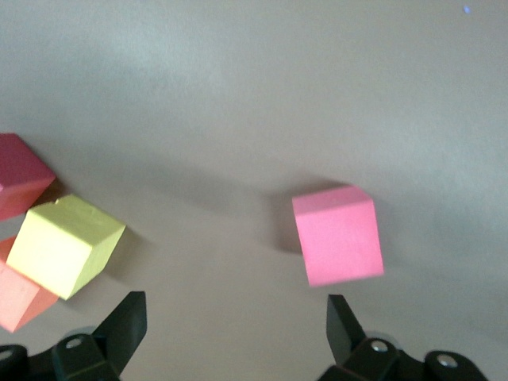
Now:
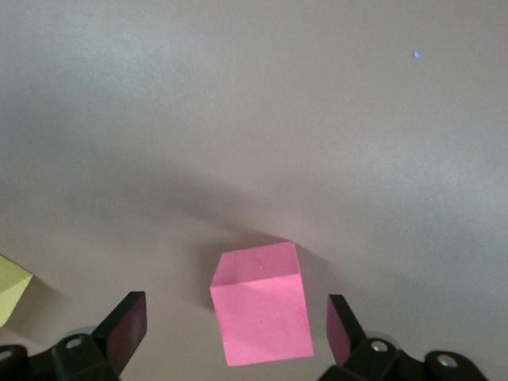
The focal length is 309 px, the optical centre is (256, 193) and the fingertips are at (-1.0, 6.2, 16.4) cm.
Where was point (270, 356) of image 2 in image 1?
[346, 275]
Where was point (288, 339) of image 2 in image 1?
[362, 259]
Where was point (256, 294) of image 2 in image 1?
[334, 221]
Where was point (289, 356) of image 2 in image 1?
[363, 275]
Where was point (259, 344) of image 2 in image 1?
[338, 264]
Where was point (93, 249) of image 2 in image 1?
[179, 201]
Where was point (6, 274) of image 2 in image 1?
[102, 226]
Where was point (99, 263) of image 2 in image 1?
[184, 214]
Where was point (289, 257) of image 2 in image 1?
[357, 192]
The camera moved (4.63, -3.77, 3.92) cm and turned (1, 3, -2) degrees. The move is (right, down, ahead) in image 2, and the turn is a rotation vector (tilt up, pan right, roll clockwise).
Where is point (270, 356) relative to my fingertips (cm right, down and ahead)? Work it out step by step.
In image 1: (346, 275)
Lens distortion: small
Corrected for the turn = (346, 275) rotated by (-1, -3, 2) degrees = (326, 282)
Parallax in y = 282 - 356 = -74 px
Pixels from centre = 282 - 193 = 89 px
Depth = (focal length * move down - pixels from centre * move ahead) / parallax = (309 * (-3.77) - 89 * 3.92) / (-74) = (-1164.93 - 348.88) / (-74) = -1513.81 / (-74) = 20.5 cm
Right of the camera = (x - centre x) * depth / focal length = (270 - 256) * 20.5 / 309 = 0.9 cm
Down from the camera = (y - centre y) * depth / focal length = (356 - 193) * 20.5 / 309 = 10.8 cm
From the fingertips = (right, down, depth) - fingertips = (0.9, 10.8, 20.5) - (-1.0, 6.2, 16.4) = (1.9, 4.6, 4.1) cm
Would the fingertips close on that exact spot? no
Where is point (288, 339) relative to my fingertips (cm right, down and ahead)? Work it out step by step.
In image 1: (362, 259)
Lens distortion: small
Corrected for the turn = (362, 259) rotated by (-1, -3, 2) degrees = (342, 267)
Parallax in y = 267 - 339 = -72 px
Pixels from centre = 267 - 193 = 74 px
Depth = (focal length * move down - pixels from centre * move ahead) / parallax = (309 * (-3.77) - 74 * 3.92) / (-72) = (-1164.93 - 290.08) / (-72) = -1455.01 / (-72) = 20.2 cm
Right of the camera = (x - centre x) * depth / focal length = (288 - 256) * 20.2 / 309 = 2.1 cm
Down from the camera = (y - centre y) * depth / focal length = (339 - 193) * 20.2 / 309 = 9.5 cm
From the fingertips = (right, down, depth) - fingertips = (2.1, 9.5, 20.2) - (-1.0, 6.2, 16.4) = (3.1, 3.3, 3.8) cm
Would the fingertips close on that exact spot? no
